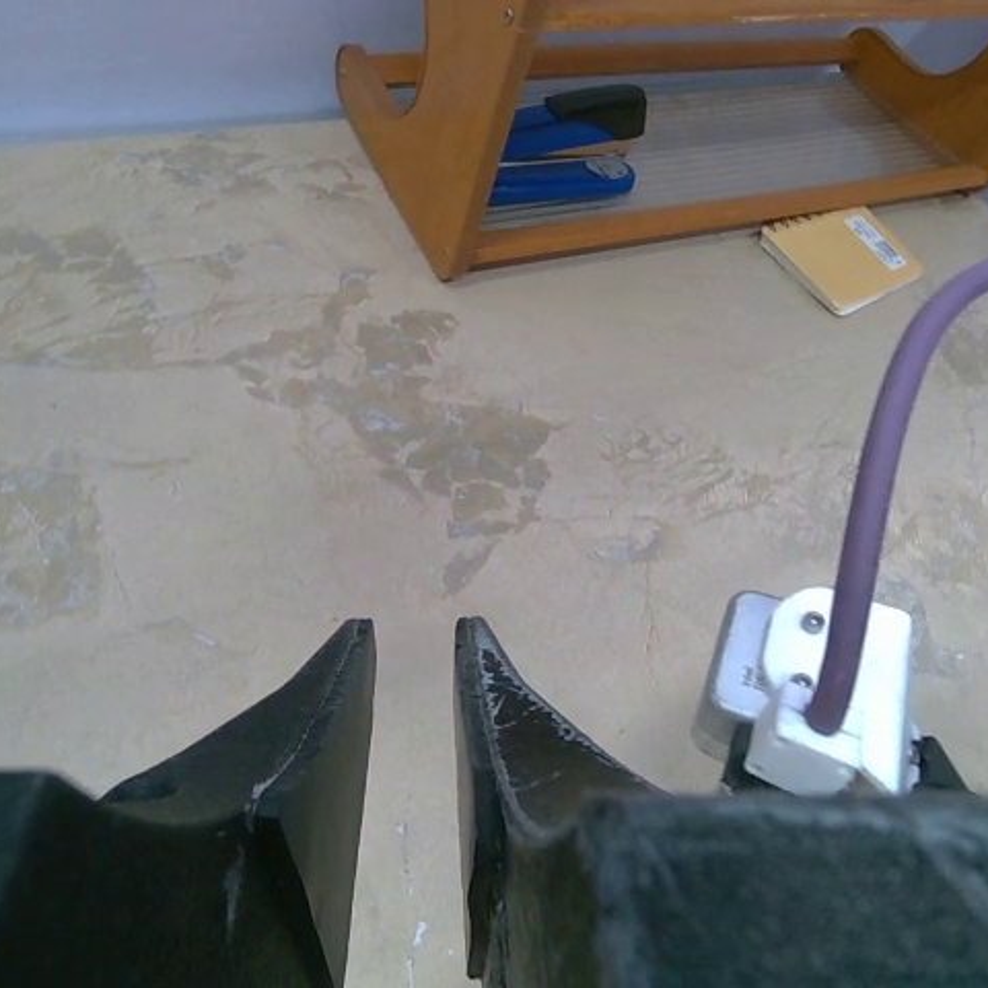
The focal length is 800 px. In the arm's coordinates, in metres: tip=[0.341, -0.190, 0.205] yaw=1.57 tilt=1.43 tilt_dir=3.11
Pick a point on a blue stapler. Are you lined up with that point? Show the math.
Blue stapler: pixel (579, 118)
Spot straight below the gripper: (338, 842)
Offset right in the image ≈ 0.109 m
Offset up in the image ≈ 0.402 m
Image right, in the arm's axes = (cos(yaw), sin(yaw)) = (cos(1.57), sin(1.57)) = (0.001, 1.000)
Image up, in the arm's axes = (-sin(yaw), cos(yaw)) = (-1.000, 0.001)
Move = offset right × image right + offset up × image up = 0.109 × (0.001, 1.000) + 0.402 × (-1.000, 0.001) = (-0.402, 0.109) m
Target = tip + move = (0.341, -0.190) + (-0.402, 0.109) = (-0.061, -0.081) m
Length of the move = √((-0.402)² + 0.109²) = 0.417 m
Lined up (within 0.02 m)? 0.417 ≥ 0.02, so no
